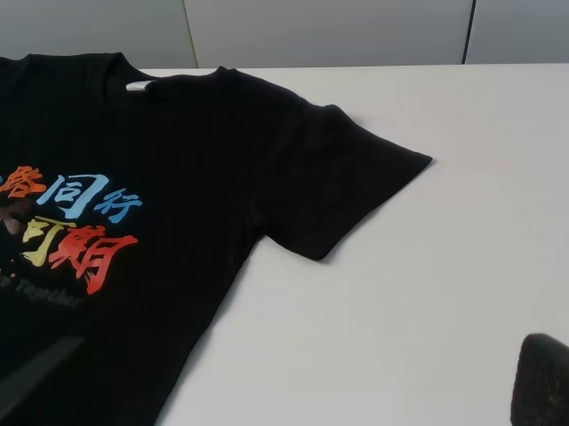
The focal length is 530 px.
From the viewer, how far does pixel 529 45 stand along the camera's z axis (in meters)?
0.714

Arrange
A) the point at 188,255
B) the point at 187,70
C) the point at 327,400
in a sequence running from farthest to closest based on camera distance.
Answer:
the point at 187,70 → the point at 188,255 → the point at 327,400

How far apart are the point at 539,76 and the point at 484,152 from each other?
0.485 feet

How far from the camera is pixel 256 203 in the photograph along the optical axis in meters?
0.505

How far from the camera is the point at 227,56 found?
0.780m

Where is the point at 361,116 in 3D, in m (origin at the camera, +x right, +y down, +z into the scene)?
(0.086, -0.109, 0.584)

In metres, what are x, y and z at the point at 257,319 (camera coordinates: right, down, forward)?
(-0.020, 0.081, 0.423)

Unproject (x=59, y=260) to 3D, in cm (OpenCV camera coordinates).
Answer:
(-19.9, 3.9, 48.0)

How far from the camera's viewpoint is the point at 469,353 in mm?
386

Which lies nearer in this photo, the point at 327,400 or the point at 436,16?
the point at 327,400

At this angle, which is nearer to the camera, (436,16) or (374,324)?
(374,324)

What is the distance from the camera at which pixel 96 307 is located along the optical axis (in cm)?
44.3

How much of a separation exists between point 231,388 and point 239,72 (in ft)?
1.307

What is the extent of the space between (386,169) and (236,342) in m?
0.226

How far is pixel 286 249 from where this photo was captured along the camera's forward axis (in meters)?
0.467

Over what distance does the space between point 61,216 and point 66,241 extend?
39 mm

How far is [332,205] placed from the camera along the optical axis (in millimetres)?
496

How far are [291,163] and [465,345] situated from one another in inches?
9.56

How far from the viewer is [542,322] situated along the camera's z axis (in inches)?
15.65

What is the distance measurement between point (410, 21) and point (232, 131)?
304 mm

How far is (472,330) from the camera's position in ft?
1.307

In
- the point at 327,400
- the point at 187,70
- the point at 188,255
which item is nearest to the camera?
the point at 327,400

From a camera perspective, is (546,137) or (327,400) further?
(546,137)
